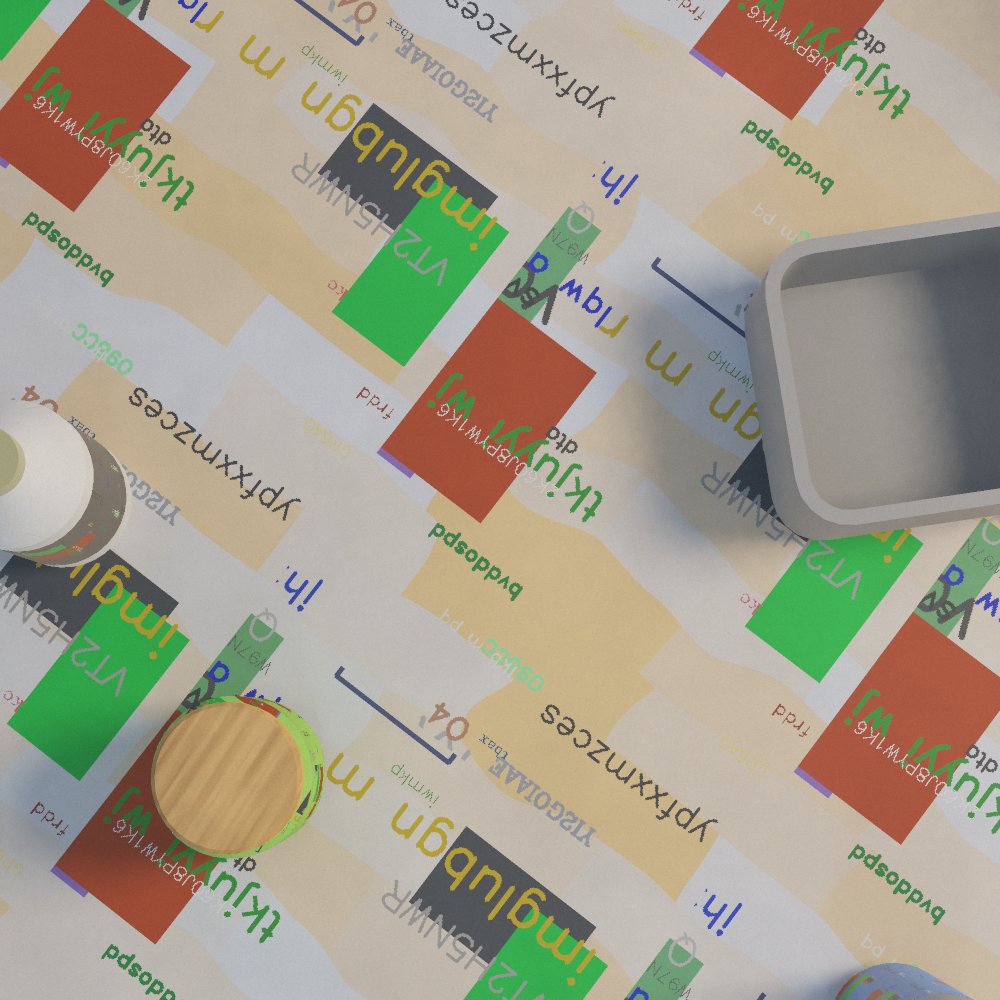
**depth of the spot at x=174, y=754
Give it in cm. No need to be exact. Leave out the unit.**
93

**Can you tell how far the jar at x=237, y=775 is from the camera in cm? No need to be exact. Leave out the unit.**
93

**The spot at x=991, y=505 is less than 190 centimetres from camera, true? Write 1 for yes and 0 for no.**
1

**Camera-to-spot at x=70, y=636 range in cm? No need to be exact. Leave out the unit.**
103

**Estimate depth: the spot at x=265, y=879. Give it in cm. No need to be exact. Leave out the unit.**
102

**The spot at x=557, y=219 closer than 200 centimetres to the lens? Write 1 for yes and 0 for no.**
1

